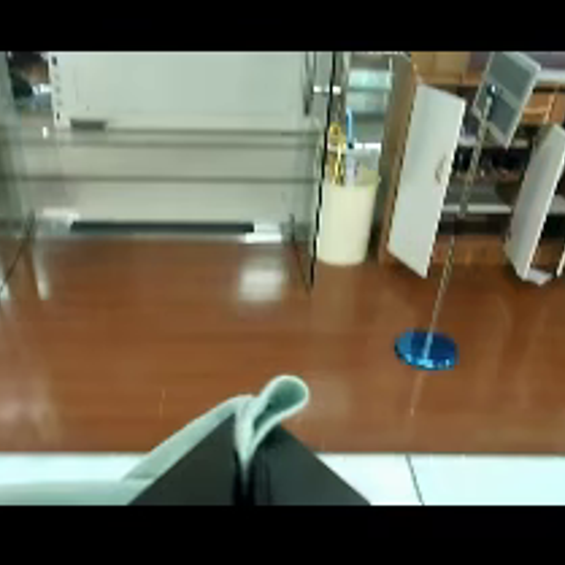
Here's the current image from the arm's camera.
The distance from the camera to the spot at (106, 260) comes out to 235 cm.
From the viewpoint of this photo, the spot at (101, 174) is 254 cm away.
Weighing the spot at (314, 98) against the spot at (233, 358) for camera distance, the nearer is the spot at (233, 358).
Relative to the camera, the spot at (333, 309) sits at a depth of 218 cm.
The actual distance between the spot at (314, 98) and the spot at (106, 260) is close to 99 cm.
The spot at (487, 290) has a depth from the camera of 239 cm.
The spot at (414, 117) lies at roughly 216 cm from the camera.
